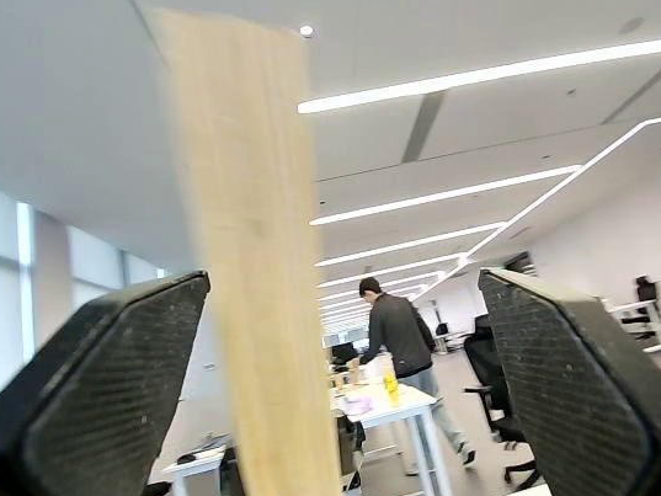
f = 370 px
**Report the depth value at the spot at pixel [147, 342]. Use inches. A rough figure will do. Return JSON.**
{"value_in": 3}

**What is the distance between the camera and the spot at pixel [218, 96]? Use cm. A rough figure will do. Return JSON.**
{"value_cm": 10}

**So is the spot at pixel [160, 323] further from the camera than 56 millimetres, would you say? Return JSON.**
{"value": true}

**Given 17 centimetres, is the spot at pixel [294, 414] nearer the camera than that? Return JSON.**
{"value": true}

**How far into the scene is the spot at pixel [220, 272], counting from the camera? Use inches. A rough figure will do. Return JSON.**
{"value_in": 4}

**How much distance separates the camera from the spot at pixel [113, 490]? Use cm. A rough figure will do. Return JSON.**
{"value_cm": 6}

